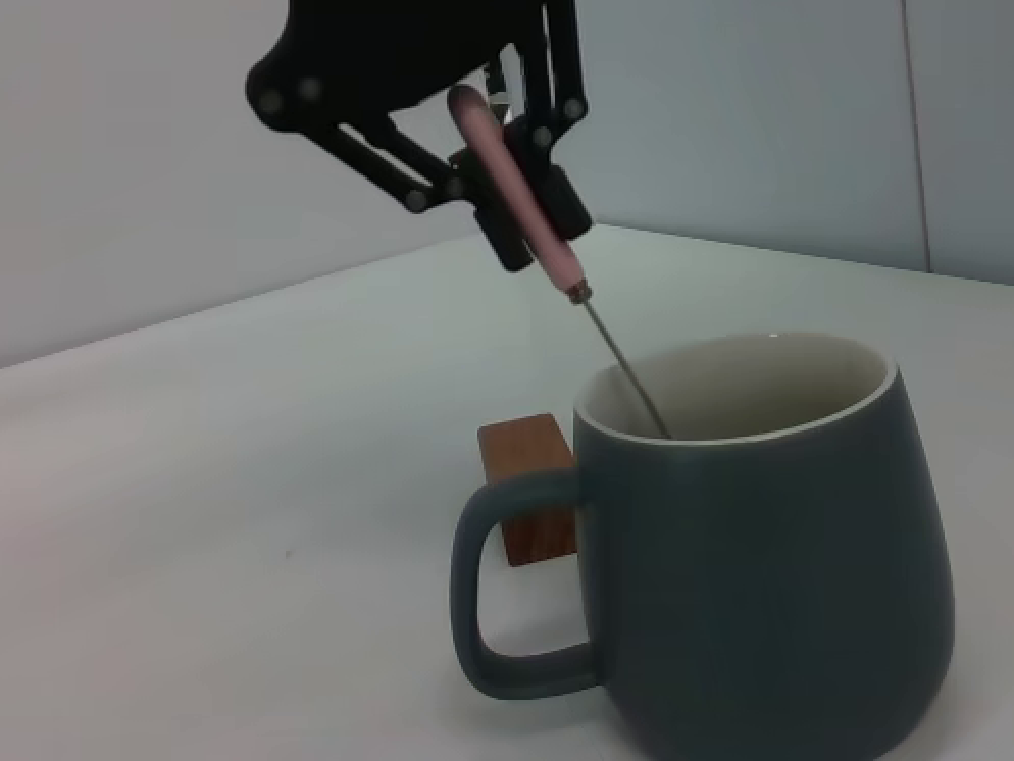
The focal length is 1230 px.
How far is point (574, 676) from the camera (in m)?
0.316
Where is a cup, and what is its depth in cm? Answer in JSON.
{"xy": [786, 598], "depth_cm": 27.9}
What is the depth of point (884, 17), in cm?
67.1
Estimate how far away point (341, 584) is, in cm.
43.2
